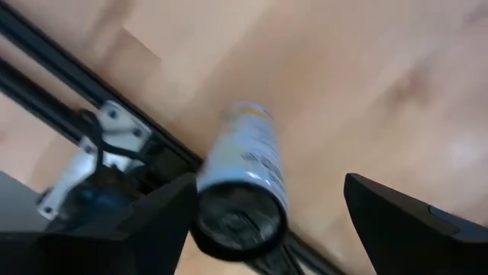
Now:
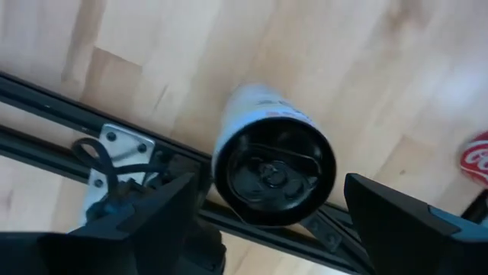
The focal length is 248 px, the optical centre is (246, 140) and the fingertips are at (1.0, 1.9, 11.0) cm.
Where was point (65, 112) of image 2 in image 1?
[76, 78]
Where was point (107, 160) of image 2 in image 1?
[100, 134]
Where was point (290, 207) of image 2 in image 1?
[240, 249]
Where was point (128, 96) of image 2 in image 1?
[139, 81]
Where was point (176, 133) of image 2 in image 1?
[173, 126]
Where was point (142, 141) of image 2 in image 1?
[139, 127]
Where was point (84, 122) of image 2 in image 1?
[90, 92]
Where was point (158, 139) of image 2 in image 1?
[155, 128]
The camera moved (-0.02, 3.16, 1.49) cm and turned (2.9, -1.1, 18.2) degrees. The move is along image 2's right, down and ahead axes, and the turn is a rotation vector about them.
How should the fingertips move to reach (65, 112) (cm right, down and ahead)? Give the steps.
Match in image 1: (76, 78)
Lens distortion: small
With the camera's turn undone = (76, 78) rotated by (-2.9, 1.1, -18.2) degrees = (75, 146)
Parallax in y = 146 - 112 = 34 px
Pixels from centre = 146 - 140 = 6 px
Depth = (focal length * move down - pixels from centre * move ahead) / parallax = (248 * 3.16 - 6 * 1.49) / 34 = (783.68 - 8.94) / 34 = 774.74 / 34 = 22.8 cm
Right of the camera ≈ -16.9 cm
Down from the camera ≈ -2.6 cm
From the fingertips = (right, down, depth) - fingertips = (-16.9, -2.6, 22.8) - (1.0, 1.9, 11.0) = (-17.9, -4.5, 11.8) cm
Is that point where the fingertips would close? no
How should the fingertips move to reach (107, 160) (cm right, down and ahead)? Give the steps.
Match in image 1: (100, 134)
Lens distortion: small
With the camera's turn undone = (100, 134) rotated by (-2.9, 1.1, -18.2) degrees = (113, 191)
Parallax in y = 191 - 160 = 31 px
Pixels from centre = 191 - 140 = 51 px
Depth = (focal length * move down - pixels from centre * move ahead) / parallax = (248 * 3.16 - 51 * 1.49) / 31 = (783.68 - 75.99) / 31 = 707.69 / 31 = 22.8 cm
Right of the camera = (x - centre x) * depth / focal length = (107 - 246) * 22.8 / 248 = -12.8 cm
Down from the camera = (y - centre y) * depth / focal length = (160 - 140) * 22.8 / 248 = 1.8 cm
From the fingertips = (right, down, depth) - fingertips = (-12.8, 1.8, 22.8) - (1.0, 1.9, 11.0) = (-13.8, -0.1, 11.8) cm
Is that point where the fingertips would close? no
